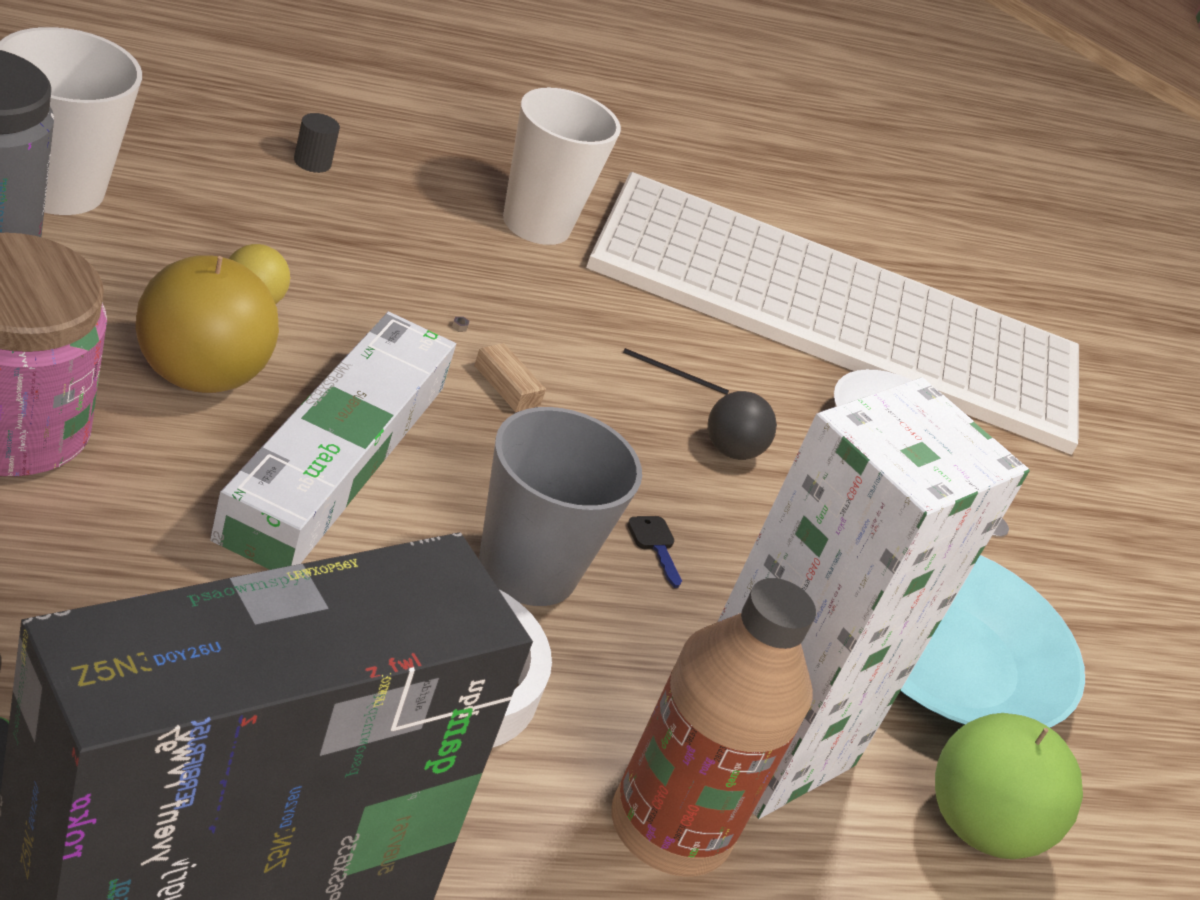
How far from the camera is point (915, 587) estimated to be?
31.16 inches

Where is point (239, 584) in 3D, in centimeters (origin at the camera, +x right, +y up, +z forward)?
(-12.5, -4.7, 60.4)

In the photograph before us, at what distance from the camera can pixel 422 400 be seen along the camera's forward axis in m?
1.02

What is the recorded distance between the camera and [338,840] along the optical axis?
0.65 meters

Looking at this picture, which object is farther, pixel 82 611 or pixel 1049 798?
pixel 1049 798

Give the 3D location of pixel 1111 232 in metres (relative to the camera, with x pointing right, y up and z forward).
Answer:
(0.435, 0.185, 1.483)

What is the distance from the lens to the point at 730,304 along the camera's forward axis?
119.7 centimetres

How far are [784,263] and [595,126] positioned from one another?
17.0 cm

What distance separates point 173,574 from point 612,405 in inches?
12.68

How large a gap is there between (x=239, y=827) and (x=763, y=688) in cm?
25.0

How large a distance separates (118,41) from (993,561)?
715mm

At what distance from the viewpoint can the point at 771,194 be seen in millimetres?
1361

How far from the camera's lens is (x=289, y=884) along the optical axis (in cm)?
65.3

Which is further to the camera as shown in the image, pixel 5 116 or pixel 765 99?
pixel 765 99

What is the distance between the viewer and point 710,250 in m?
1.24

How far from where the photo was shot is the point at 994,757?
2.828 feet

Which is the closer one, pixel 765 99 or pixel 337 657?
pixel 337 657
